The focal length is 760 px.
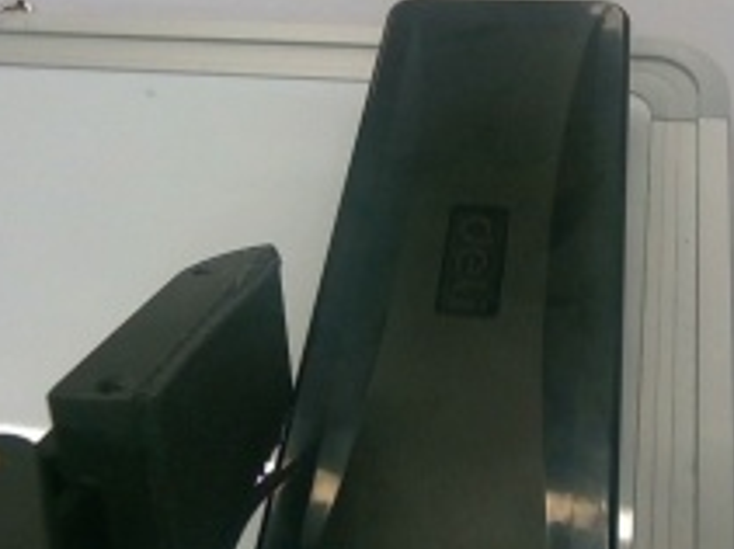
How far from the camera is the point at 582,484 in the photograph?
10.3cm

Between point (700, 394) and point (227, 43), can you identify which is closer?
point (700, 394)

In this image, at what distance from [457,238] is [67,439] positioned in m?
0.072

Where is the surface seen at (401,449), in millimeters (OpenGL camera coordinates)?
(5, -26, -111)

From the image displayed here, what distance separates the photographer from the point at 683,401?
131mm

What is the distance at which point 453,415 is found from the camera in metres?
0.112

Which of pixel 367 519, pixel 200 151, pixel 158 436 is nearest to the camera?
pixel 158 436

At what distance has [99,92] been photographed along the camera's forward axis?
202mm

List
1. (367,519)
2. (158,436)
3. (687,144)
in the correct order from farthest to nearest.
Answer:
(687,144) → (367,519) → (158,436)

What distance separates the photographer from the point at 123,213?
18.6cm

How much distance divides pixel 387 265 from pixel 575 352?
34mm

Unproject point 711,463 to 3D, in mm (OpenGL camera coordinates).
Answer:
(60, -33, -124)

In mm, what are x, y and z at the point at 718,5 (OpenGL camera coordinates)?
(96, 75, -196)

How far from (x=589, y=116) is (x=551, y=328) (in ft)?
0.144

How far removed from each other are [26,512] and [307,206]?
0.117 metres

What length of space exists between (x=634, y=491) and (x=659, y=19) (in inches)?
5.26

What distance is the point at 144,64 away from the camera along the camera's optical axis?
0.203 meters

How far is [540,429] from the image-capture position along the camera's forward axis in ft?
0.355

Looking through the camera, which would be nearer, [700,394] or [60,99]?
[700,394]

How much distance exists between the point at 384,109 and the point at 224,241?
0.053 m

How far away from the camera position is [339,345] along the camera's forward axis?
0.399 ft

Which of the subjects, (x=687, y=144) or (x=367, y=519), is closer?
(x=367, y=519)

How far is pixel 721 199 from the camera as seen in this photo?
5.90 inches
